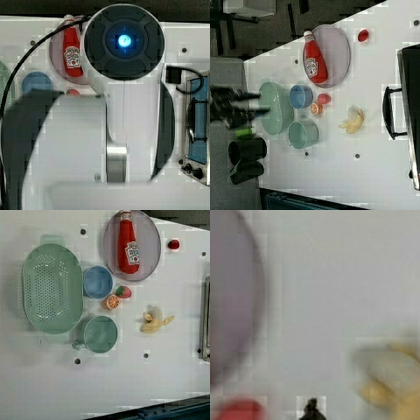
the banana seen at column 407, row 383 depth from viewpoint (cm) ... 60.1
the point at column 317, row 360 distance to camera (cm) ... 59.5
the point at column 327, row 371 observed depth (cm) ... 59.6
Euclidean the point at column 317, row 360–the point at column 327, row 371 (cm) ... 1.5
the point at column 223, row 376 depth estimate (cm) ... 58.6
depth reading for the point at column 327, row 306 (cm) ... 59.7
